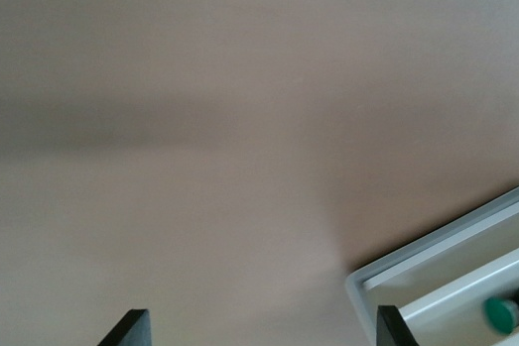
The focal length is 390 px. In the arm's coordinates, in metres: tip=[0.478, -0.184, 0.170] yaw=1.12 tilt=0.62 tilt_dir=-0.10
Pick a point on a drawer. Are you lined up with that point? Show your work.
Drawer: at (485, 290)
Spot straight below the gripper: (218, 108)
Error right in the picture ≈ 0.247 m
Error up in the picture ≈ -0.207 m
Picture right, in the arm's axes = (cos(yaw), sin(yaw)) = (cos(1.12), sin(1.12)) = (0.436, 0.900)
Picture up, in the arm's axes = (-sin(yaw), cos(yaw)) = (-0.900, 0.436)
Move = error right × picture right + error up × picture up = 0.247 × (0.436, 0.900) + (-0.207) × (-0.900, 0.436) = (0.294, 0.132) m
New position = tip + move = (0.478, -0.184) + (0.294, 0.132) = (0.772, -0.052) m
Distance to move = √(0.294² + 0.132²) = 0.322 m
Lined up (within 0.02 m)? 0.322 ≥ 0.02, so no
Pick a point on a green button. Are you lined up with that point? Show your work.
Green button: at (512, 311)
Spot straight below the gripper: (218, 108)
Error right in the picture ≈ 0.259 m
Error up in the picture ≈ -0.210 m
Picture right, in the arm's axes = (cos(yaw), sin(yaw)) = (cos(1.12), sin(1.12)) = (0.436, 0.900)
Picture up, in the arm's axes = (-sin(yaw), cos(yaw)) = (-0.900, 0.436)
Move = error right × picture right + error up × picture up = 0.259 × (0.436, 0.900) + (-0.210) × (-0.900, 0.436) = (0.302, 0.142) m
New position = tip + move = (0.478, -0.184) + (0.302, 0.142) = (0.780, -0.042) m
Distance to move = √(0.302² + 0.142²) = 0.334 m
Lined up (within 0.02 m)? 0.334 ≥ 0.02, so no
